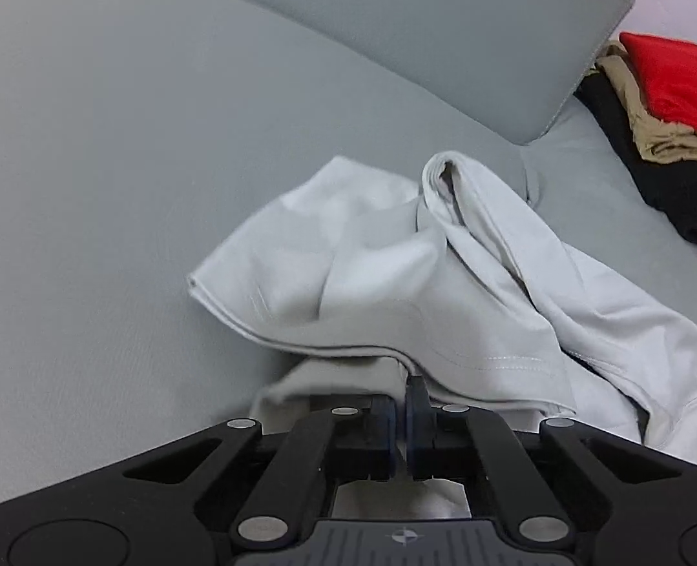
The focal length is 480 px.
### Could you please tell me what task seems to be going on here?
A gripper seems to be picking up or handling a piece of white cloth.

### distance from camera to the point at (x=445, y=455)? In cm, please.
It's roughly 9.9 cm from the lens.

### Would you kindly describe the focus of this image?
Mostly clear, with some slight blur

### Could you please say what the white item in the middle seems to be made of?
It seems to be made of soft fabric.

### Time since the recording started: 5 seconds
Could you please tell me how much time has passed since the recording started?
5 seconds

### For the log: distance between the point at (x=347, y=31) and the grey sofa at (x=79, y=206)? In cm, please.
Straight line: 29.7 cm.

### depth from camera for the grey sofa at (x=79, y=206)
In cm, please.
21.6 cm, roughly.

